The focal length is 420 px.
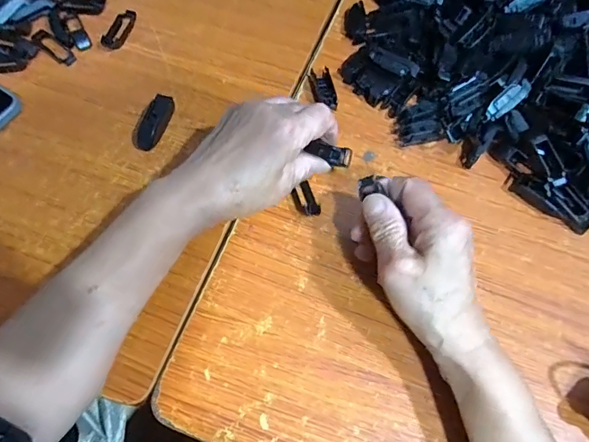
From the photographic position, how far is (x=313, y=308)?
332 millimetres

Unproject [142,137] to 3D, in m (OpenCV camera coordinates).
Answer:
(-0.140, -0.076, 0.387)

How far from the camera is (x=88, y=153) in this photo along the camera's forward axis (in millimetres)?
388

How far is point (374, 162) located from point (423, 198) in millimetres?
118

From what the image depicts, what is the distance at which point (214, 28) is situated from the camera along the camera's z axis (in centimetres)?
46.7

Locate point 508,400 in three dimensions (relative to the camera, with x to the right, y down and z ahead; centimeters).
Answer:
(13.0, 11.0, 25.7)

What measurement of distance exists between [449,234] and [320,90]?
20.9 centimetres

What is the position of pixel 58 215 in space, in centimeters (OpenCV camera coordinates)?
(-20.7, -0.5, 36.9)

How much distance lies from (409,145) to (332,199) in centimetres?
9.4

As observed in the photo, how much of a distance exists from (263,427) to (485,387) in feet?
0.492

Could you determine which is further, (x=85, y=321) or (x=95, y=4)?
(x=95, y=4)

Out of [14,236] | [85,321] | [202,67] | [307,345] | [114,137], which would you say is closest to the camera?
[85,321]

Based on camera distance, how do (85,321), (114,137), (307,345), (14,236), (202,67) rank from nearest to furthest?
(85,321) < (307,345) < (14,236) < (114,137) < (202,67)

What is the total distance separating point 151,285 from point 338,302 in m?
0.142

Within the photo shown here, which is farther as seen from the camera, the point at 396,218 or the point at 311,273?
the point at 311,273

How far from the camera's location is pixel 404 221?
29.1cm

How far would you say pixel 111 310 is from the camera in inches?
11.03

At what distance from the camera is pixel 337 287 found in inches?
13.34

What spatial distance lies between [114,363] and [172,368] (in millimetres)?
45

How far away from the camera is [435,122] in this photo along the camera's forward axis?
1.294 feet

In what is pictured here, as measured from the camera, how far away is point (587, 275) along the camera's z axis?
355mm

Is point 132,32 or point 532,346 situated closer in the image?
point 532,346

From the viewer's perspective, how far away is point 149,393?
0.993 feet
